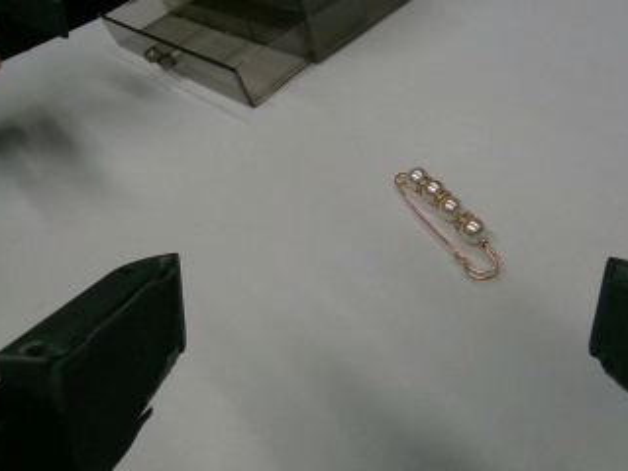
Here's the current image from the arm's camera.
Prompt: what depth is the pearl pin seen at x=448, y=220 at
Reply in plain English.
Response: Somewhere near 19.7 centimetres.

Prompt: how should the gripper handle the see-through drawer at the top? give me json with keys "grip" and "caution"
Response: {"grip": "hold the little knob on the front and move it slowly", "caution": "don't squeeze the thin walls hard, they could crack"}

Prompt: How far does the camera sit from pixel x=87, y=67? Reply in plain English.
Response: 43.2 centimetres from the camera.

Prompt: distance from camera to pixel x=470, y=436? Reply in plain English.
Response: It's roughly 13.9 centimetres from the lens.

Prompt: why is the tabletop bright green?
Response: it isn't green, the tabletop is a plain whitish grey.

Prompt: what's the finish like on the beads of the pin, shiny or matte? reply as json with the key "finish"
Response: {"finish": "shiny"}

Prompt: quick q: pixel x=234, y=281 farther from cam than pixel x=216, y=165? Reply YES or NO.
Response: NO

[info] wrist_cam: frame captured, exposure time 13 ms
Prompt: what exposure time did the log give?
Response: the log gave an exposure time of 13 ms.

